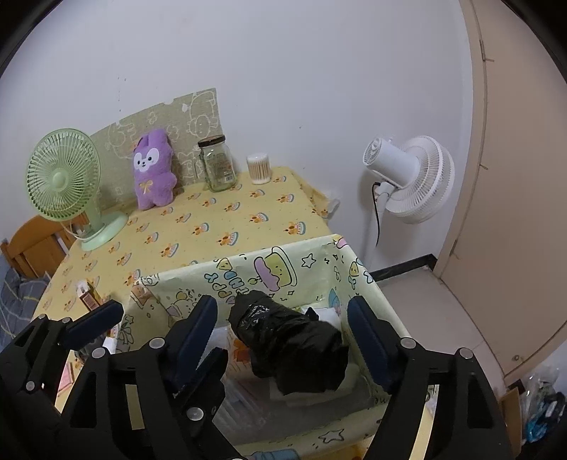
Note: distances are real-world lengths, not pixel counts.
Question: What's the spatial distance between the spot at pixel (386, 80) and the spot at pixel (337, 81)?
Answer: Around 185 mm, point to point.

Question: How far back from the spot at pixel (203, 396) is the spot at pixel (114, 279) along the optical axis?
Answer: 240 mm, approximately.

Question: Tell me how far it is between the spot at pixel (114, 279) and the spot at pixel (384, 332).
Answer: About 427 mm.

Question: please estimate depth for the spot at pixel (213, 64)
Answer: Maybe 428 mm.

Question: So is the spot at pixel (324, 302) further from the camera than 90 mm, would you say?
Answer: yep

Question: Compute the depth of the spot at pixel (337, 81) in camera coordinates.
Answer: The depth is 511 mm.

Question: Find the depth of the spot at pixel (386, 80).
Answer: Estimated at 512 mm.

